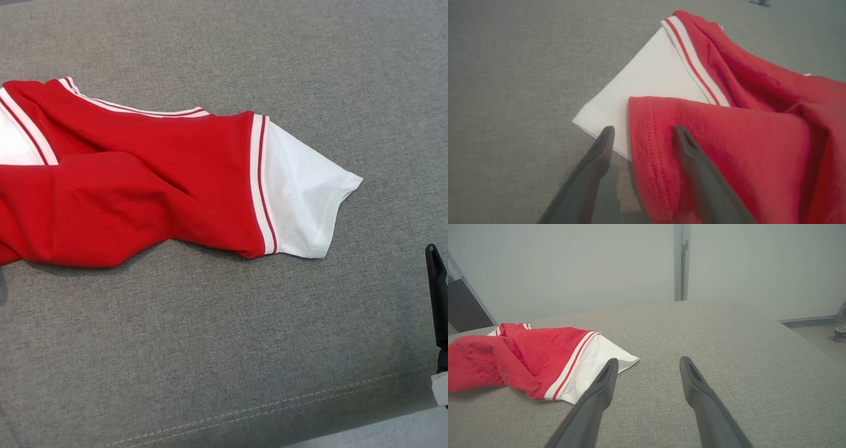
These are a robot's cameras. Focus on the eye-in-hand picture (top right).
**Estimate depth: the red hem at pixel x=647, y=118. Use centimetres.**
approximately 11.1 cm

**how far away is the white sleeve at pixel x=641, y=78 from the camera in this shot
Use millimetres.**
approximately 141 mm

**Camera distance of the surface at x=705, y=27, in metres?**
approximately 0.145 m

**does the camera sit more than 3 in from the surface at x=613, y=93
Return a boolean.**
true

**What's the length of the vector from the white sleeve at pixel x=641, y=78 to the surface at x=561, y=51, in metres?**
approximately 0.075 m

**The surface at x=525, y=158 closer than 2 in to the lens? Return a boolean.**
false

